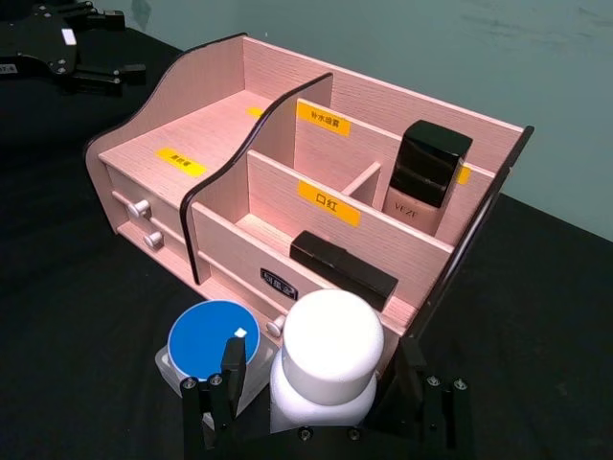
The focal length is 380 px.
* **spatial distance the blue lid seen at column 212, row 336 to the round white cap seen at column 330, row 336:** 4.8 in.
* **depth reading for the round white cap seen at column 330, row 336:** 4.9 in.
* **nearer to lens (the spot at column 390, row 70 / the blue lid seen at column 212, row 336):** The blue lid seen at column 212, row 336.
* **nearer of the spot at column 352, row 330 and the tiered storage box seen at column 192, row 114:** The spot at column 352, row 330.
